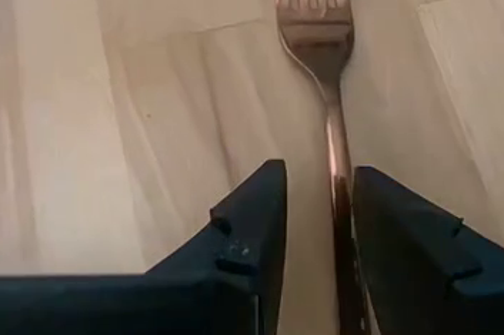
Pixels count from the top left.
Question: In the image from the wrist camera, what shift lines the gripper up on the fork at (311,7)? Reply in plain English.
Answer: Go 0.003m left and 0.038m up.

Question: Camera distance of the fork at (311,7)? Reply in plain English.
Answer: Somewhere near 0.136m.

